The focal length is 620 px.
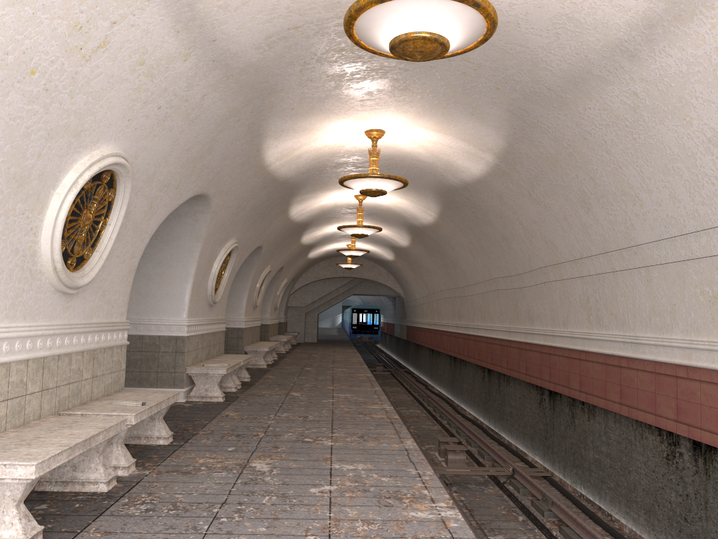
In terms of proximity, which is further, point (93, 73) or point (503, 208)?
point (503, 208)

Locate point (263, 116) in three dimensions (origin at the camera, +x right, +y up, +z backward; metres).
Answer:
(-1.10, 1.76, -7.12)

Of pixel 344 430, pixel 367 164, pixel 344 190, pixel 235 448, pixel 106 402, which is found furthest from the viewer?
pixel 344 190

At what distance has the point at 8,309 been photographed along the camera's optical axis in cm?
421

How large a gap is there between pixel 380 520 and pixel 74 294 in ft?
10.3

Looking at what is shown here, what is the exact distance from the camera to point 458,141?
8619mm

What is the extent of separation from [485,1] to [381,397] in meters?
7.64

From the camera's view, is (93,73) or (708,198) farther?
(708,198)

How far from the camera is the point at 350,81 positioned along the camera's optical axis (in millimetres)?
6986

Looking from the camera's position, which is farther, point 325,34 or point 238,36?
point 325,34

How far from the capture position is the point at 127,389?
9218 millimetres

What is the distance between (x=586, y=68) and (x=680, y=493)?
4.21m

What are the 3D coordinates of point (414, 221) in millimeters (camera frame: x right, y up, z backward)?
(1346, 1175, -15207)

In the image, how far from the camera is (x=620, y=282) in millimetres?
7195

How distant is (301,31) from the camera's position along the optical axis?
552 centimetres

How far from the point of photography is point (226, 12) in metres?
4.68

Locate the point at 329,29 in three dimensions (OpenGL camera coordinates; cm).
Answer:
(-27, 217, -561)

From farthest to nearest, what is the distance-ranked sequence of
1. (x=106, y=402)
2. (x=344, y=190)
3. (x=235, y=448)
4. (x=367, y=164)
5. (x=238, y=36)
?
(x=344, y=190) > (x=367, y=164) > (x=235, y=448) > (x=106, y=402) > (x=238, y=36)

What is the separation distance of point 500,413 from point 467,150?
20.6 ft

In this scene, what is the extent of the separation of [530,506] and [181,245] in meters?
6.00

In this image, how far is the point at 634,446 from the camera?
7097mm

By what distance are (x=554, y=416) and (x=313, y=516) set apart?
6459 mm

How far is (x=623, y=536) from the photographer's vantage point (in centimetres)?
675
